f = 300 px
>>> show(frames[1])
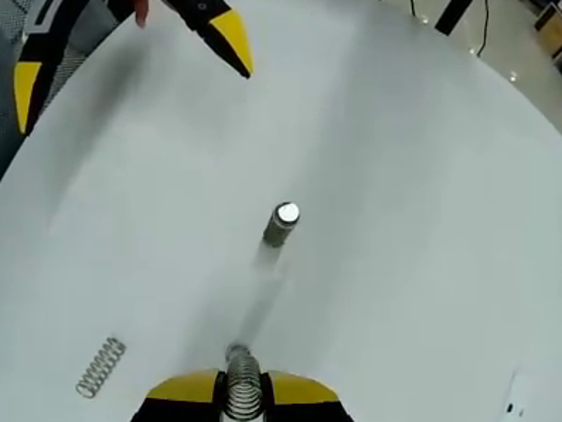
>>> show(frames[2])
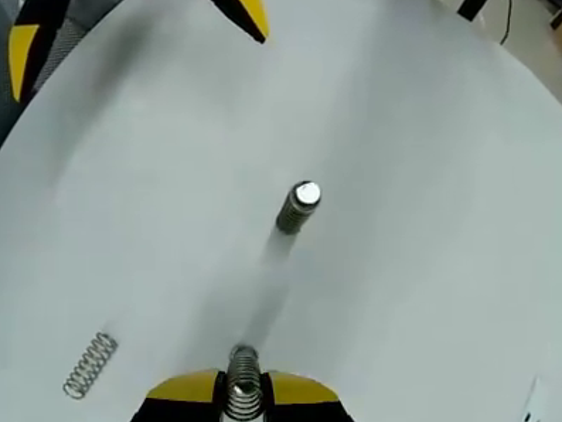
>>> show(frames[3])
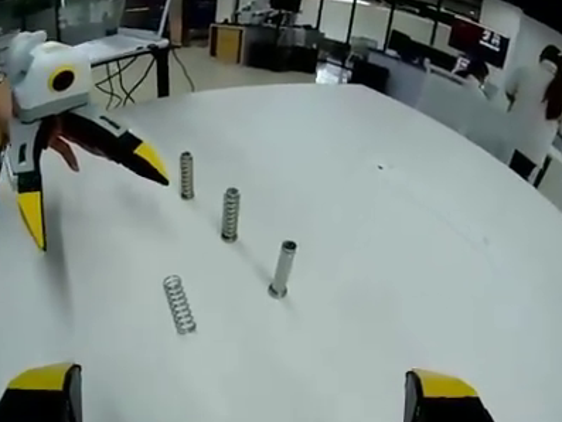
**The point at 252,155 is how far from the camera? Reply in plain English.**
Estimated at 18.3 inches.

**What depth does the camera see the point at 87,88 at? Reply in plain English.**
About 8.9 inches from the camera.

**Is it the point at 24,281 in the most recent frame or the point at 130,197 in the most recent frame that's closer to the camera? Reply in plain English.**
The point at 24,281 in the most recent frame, by the look of it.

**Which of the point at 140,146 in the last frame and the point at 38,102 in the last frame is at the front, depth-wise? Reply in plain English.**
The point at 38,102 in the last frame.

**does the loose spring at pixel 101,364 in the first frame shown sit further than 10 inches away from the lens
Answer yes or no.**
no

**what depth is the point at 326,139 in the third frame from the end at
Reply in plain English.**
About 10.1 inches from the camera.

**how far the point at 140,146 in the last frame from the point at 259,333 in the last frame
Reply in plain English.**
It comes to 8.1 inches.

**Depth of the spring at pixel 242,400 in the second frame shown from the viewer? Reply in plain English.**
3.7 inches, roughly.

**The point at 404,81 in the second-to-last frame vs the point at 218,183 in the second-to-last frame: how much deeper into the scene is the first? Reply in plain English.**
Around 2.2 inches deeper.

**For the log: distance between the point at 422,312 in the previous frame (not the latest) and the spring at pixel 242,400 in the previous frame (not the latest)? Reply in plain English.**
My estimate is 5.9 inches.

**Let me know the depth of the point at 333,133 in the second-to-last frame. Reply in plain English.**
Roughly 8.6 inches from the viewpoint.

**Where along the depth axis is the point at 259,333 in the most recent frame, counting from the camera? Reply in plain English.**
Depth: 8.9 inches.

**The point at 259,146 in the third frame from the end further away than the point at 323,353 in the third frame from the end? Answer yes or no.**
yes

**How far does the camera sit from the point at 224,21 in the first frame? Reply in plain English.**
Close to 6.7 inches.

